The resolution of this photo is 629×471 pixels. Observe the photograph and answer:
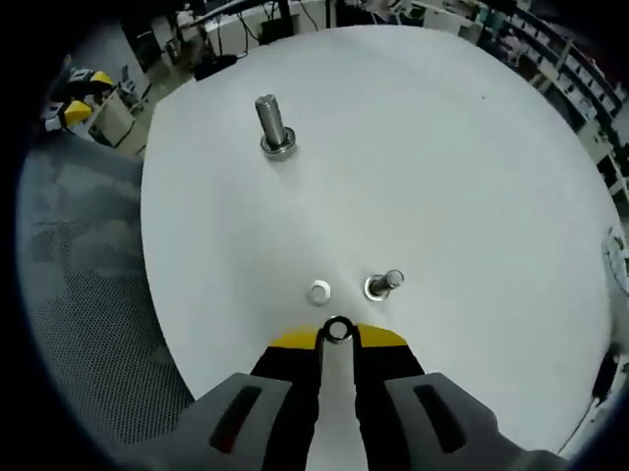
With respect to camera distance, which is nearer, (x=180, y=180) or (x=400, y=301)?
(x=400, y=301)

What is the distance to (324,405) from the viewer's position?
0.403 feet

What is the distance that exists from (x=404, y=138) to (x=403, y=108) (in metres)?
0.065

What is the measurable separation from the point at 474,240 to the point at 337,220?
0.132 meters

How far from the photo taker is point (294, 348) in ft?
0.246

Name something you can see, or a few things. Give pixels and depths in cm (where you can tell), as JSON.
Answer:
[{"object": "small steel washer", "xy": [337, 330], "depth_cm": 11.6}, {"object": "loose bolt", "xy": [383, 284]}, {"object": "upright threaded stud", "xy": [271, 126], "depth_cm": 16.5}, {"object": "white table", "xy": [462, 157], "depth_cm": 19.7}, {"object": "grey mesh chair", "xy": [79, 324]}]

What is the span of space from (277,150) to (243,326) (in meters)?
0.163

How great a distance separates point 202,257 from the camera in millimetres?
168

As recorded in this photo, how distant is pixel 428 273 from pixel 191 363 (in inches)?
9.04

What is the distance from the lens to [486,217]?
17.1cm

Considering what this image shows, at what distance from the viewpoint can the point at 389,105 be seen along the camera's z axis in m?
0.228

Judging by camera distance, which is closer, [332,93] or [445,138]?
[445,138]

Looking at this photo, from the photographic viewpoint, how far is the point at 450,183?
185 mm

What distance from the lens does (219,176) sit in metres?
0.199

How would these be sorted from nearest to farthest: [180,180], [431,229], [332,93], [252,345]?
[252,345]
[431,229]
[180,180]
[332,93]

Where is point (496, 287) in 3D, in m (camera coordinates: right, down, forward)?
(0.157, 0.049, 0.147)

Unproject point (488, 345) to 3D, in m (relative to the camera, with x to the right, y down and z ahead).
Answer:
(0.145, 0.102, 0.128)

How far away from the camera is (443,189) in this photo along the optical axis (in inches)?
7.17
